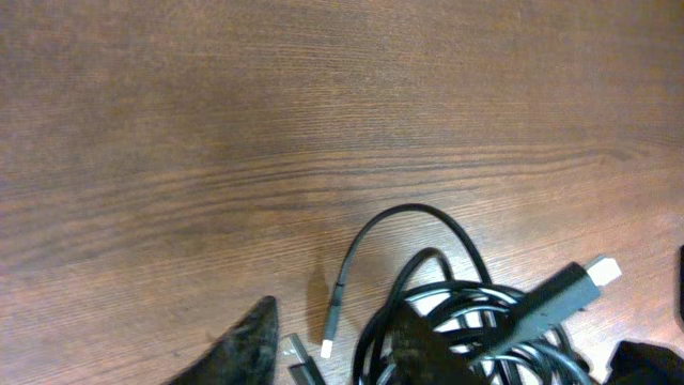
Length of the straight line joining the spot at pixel (233, 109) and the spot at pixel (29, 298) (meters)?
0.143
Tell me the depth offset from the spot at pixel (96, 282) to the spot at pixel (447, 183). I need it in meters.
0.102
Depth estimate for the spot at pixel (437, 252), please. I need it in meters.
0.274
Checking: how far is the spot at pixel (233, 109) from my camera right now (meters)?
0.214
What distance separates the spot at pixel (29, 298) from the camera (meters)?
0.171
Tell me the distance from the viewpoint to the spot at pixel (285, 318). I need it in meters.
0.227
